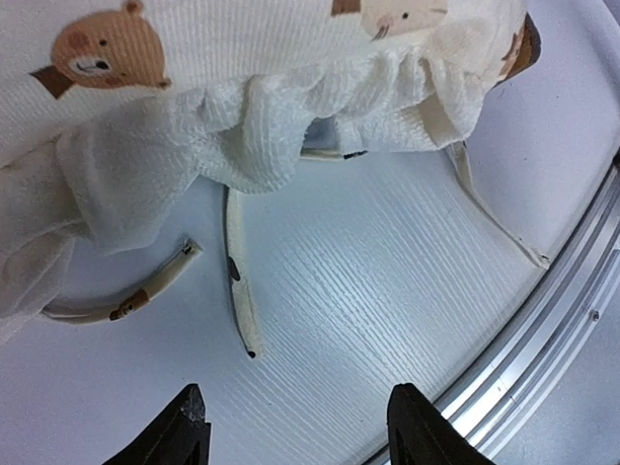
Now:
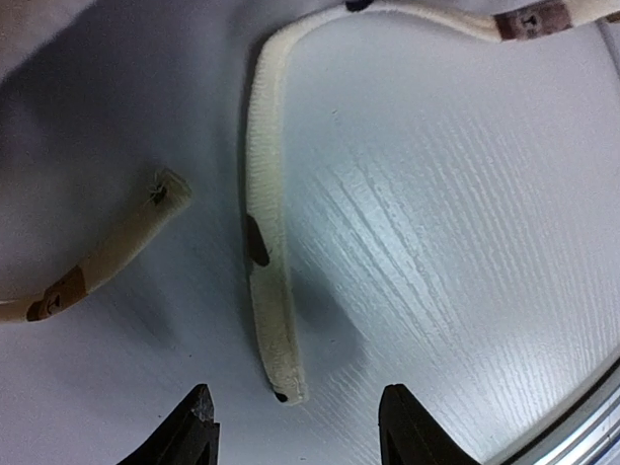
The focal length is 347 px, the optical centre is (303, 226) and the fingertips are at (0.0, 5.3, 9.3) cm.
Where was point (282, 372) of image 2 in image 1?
[251, 337]
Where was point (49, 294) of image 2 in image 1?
[123, 305]
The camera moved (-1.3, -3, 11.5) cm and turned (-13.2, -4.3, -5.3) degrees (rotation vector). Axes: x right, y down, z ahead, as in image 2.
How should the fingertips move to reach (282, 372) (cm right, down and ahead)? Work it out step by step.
Match in image 1: (251, 337)
Lens distortion: small
Corrected for the turn = (251, 337) rotated by (13.2, 4.3, 5.3) degrees = (273, 249)
Disparity in y = 249 − 372 = -123 px
Pixels from centre = 249 − 226 = 23 px
Depth = (focal length × move down − pixels from centre × move ahead) ÷ disparity = (347 × (-3) − 23 × 11.5) ÷ (-123) = (-1041 − 264.5) ÷ (-123) = -1305.5 ÷ (-123) = 10.6 cm
Right of the camera ≈ -0.7 cm
Down from the camera ≈ 4.8 cm
Offset = (right, down, depth) − fingertips = (-0.7, 4.8, 10.6) − (0.0, 5.3, 9.3) = (-0.7, -0.5, 1.3) cm
Would closing now pinch that exact spot? maybe
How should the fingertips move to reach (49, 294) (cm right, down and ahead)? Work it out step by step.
Match in image 1: (123, 305)
Lens distortion: too large to triangulate
Depth ≈ 9.6 cm
Right of the camera ≈ -8.8 cm
Down from the camera ≈ 2.4 cm
Offset = (right, down, depth) − fingertips = (-8.8, 2.4, 9.6) − (0.0, 5.3, 9.3) = (-8.8, -2.9, 0.3) cm
Would closing now pinch that exact spot? no
